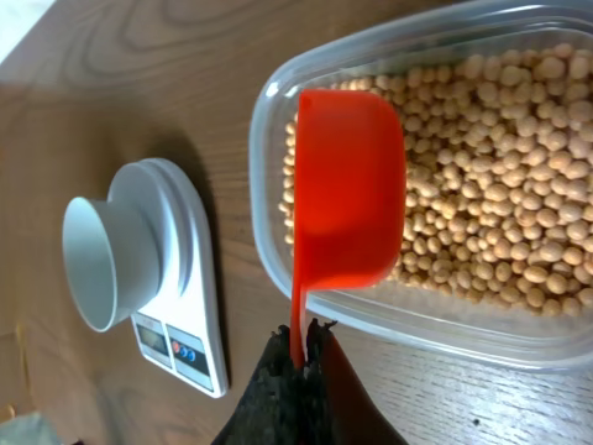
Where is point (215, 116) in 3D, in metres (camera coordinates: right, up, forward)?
(-0.067, 0.087, 0.330)

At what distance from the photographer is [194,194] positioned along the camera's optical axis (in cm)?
34.6

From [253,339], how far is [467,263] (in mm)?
219

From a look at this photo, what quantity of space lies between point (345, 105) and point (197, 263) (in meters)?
0.26

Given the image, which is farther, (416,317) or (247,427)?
(416,317)

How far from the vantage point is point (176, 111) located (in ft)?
1.22

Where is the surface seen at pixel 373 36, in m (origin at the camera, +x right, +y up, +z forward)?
(0.028, 0.068, 0.147)

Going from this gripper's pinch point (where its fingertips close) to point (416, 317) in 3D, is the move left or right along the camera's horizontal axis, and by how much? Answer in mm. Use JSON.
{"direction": "right", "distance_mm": 49}

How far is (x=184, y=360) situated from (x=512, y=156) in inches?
13.53

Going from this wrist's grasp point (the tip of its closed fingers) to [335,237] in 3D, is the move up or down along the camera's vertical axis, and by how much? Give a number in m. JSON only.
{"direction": "up", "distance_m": 0.031}

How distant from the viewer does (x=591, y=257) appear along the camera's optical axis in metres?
0.13

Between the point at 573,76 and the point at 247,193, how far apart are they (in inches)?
9.04

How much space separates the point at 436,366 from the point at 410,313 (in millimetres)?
84

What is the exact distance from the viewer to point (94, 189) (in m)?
0.53

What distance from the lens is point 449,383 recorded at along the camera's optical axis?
221mm

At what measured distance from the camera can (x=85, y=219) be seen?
379mm

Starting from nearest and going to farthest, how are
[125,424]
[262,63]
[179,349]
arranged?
1. [262,63]
2. [179,349]
3. [125,424]

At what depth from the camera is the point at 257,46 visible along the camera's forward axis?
287mm

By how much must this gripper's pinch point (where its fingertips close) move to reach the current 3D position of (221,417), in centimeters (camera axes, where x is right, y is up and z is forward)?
(-7.1, -15.4, 29.1)

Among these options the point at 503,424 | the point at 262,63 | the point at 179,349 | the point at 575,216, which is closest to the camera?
the point at 575,216

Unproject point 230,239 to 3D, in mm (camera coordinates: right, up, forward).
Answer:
(-56, -14, 338)

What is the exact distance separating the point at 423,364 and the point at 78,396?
2.285ft

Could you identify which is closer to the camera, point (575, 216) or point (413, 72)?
point (575, 216)

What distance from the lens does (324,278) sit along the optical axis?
100mm

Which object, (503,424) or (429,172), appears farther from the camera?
(503,424)

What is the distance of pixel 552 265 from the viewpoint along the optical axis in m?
0.14

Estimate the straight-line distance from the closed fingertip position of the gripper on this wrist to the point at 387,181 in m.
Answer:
0.05
